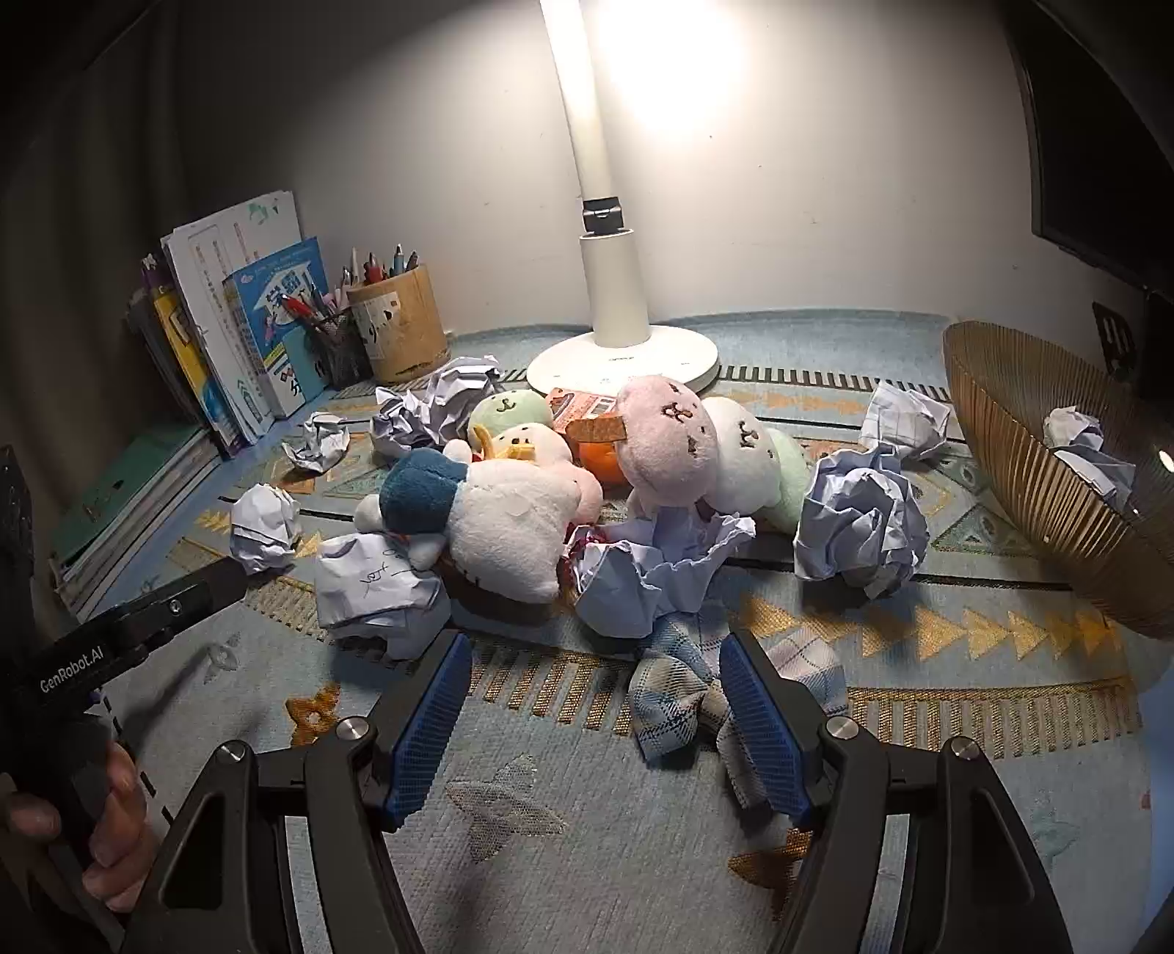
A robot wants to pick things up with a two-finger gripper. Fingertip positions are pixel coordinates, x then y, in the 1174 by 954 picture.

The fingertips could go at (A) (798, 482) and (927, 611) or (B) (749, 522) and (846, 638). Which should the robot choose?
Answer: A

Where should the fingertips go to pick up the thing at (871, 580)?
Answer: [[795, 489], [936, 589]]

